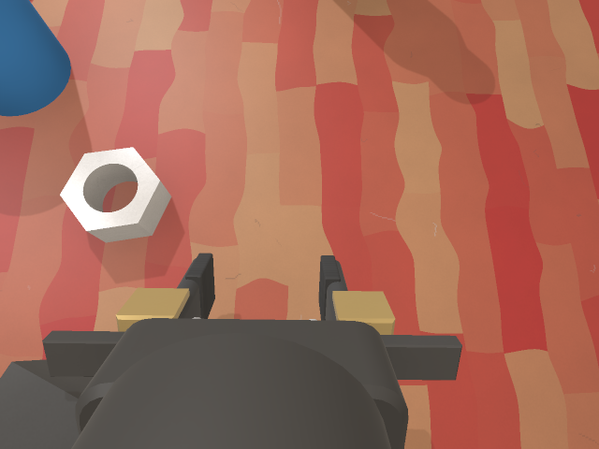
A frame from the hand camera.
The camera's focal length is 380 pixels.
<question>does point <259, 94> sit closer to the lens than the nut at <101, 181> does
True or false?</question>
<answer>false</answer>
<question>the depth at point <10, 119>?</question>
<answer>Its depth is about 0.206 m.</answer>
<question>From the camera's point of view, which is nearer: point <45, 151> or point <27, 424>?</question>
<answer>That's point <27, 424>.</answer>
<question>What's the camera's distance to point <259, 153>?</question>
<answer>Somewhere near 0.207 m.</answer>
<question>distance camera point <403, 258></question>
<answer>Approximately 0.194 m.</answer>
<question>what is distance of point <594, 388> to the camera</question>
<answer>Close to 0.180 m.</answer>
